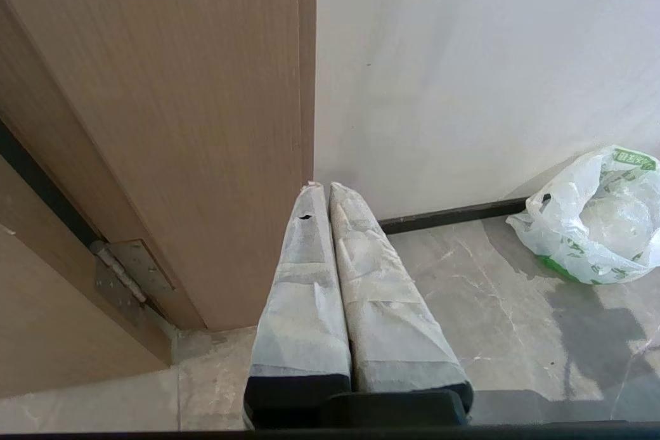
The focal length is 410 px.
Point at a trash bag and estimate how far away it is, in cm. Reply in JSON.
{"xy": [600, 219], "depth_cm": 73.9}
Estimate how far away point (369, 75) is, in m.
0.55
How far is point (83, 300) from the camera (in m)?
0.46
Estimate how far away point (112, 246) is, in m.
0.51
